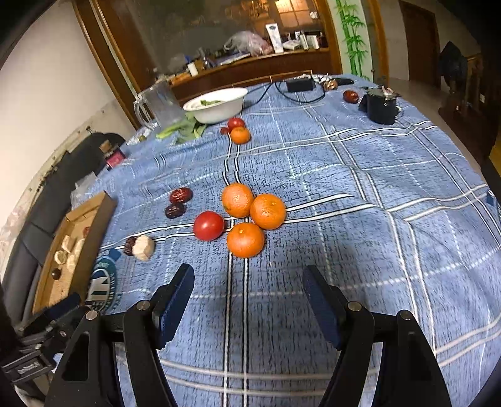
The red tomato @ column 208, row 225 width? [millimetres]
Around 33 mm, I'd say.
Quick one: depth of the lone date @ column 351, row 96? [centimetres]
Roughly 30.4 cm from the viewpoint.
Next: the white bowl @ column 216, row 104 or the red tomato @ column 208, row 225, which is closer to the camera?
The red tomato is closer.
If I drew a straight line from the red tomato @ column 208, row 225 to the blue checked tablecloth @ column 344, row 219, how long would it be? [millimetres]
It comes to 131 mm.
